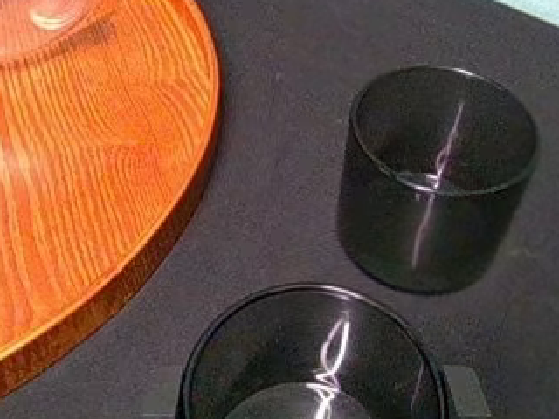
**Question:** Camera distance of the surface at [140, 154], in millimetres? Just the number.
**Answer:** 297

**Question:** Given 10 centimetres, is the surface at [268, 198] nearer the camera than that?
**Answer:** No

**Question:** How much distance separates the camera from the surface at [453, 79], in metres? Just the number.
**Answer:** 0.257

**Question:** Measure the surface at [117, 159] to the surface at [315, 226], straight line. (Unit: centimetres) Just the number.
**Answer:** 9.0

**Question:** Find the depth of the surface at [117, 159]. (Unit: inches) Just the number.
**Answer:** 11.6

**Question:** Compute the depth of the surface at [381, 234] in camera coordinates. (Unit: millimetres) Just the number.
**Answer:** 242

